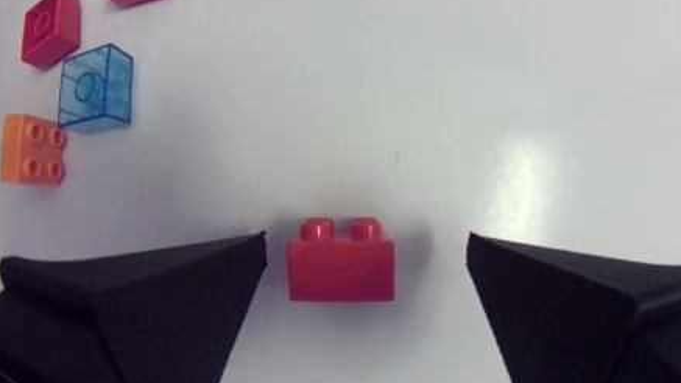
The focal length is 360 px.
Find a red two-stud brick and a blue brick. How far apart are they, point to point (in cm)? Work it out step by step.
Red two-stud brick: at (342, 263), depth ≈ 10.0 cm
Blue brick: at (95, 83), depth ≈ 11.1 cm
Gap in the image plane ≈ 12.1 cm
Depth gap = 11.1 - 10.0 = 1.1 cm
Distance = √(gap in the image plane² + depth gap²) = √(12.1² + 1.1²) = 12.1 cm
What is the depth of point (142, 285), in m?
0.05
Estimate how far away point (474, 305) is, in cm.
13.0
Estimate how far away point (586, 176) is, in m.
0.14
